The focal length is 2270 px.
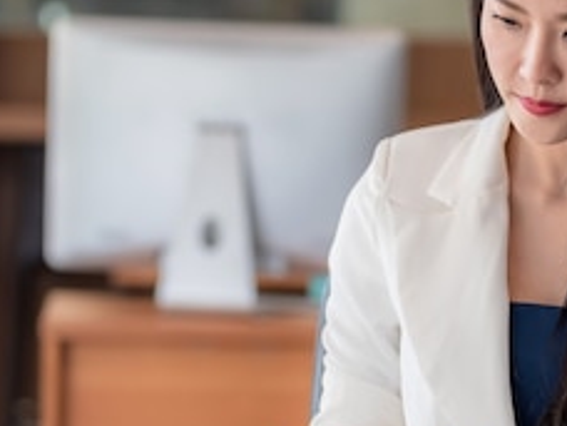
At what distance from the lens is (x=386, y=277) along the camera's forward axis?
2.33 metres

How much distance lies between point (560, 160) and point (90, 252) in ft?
6.86

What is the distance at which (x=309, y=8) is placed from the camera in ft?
27.2

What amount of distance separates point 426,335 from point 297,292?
2.77m

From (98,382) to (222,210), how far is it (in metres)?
0.42

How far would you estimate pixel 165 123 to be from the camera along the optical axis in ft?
13.9

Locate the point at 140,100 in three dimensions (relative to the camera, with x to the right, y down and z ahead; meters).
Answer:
(-0.26, -0.21, 4.24)

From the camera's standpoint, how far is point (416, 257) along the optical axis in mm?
2311

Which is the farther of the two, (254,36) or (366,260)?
(254,36)

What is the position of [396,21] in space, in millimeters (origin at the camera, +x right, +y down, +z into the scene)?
(382, -647, 7654)

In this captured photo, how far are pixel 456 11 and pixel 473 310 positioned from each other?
17.8 feet

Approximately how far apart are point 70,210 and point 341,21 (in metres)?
3.65

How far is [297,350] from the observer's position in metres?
4.08

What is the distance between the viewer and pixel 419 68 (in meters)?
6.42

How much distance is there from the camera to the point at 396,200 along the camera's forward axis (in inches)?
92.8

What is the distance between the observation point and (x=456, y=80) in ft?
21.1

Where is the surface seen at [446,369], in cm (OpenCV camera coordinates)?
(16, 16, 225)

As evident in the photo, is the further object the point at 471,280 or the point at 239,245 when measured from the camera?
the point at 239,245

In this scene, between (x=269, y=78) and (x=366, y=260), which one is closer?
(x=366, y=260)

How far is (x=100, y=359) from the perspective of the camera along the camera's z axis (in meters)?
4.09

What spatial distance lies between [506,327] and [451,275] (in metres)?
0.08
